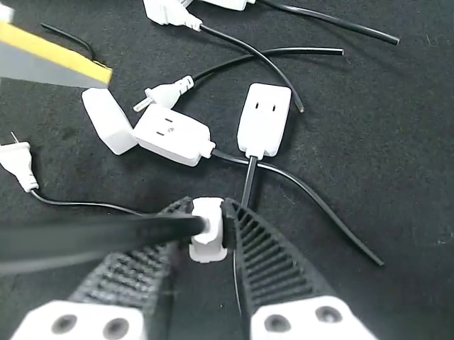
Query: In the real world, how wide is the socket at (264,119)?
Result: about 3.1cm
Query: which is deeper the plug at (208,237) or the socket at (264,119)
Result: the socket
